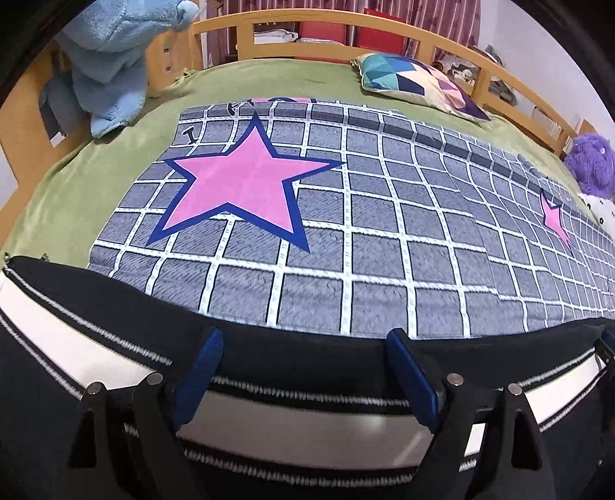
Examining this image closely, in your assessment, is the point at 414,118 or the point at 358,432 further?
the point at 414,118

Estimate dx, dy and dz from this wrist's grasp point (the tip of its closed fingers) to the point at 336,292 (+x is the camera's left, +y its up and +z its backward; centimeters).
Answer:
(-2.0, 1.9, -1.2)

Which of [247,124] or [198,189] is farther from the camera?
[247,124]

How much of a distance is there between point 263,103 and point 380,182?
181 millimetres

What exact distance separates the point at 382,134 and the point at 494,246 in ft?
0.588

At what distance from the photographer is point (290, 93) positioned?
15.59 inches

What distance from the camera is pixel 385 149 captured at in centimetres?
24.0

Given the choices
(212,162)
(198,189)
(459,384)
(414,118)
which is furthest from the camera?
(414,118)

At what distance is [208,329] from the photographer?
10.1cm

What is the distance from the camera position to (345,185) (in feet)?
0.656

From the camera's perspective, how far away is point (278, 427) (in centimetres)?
9.0

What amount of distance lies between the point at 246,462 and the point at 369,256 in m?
0.145

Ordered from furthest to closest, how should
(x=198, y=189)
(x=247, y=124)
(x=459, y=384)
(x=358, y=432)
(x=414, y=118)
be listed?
1. (x=414, y=118)
2. (x=247, y=124)
3. (x=198, y=189)
4. (x=358, y=432)
5. (x=459, y=384)

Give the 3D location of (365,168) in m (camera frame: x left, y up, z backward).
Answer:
(-0.063, 0.099, -0.219)

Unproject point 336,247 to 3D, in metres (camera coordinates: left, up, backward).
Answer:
(-0.023, 0.013, -0.161)

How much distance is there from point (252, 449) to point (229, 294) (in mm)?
88

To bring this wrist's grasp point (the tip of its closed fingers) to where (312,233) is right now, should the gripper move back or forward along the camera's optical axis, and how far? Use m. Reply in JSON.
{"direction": "forward", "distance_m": 0.036}

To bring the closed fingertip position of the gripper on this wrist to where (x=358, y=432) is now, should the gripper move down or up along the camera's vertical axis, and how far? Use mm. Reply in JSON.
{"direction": "down", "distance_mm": 43}

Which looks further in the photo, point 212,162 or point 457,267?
point 212,162

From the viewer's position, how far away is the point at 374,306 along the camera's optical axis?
139 millimetres

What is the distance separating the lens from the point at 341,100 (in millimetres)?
384

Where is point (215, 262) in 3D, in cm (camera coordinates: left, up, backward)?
(5.8, 0.3, -14.9)

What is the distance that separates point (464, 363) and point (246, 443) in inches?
4.72

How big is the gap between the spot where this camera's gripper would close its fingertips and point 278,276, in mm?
36

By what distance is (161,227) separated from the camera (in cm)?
16.4

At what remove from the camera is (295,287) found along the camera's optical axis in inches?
5.59

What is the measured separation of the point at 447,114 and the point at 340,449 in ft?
2.252
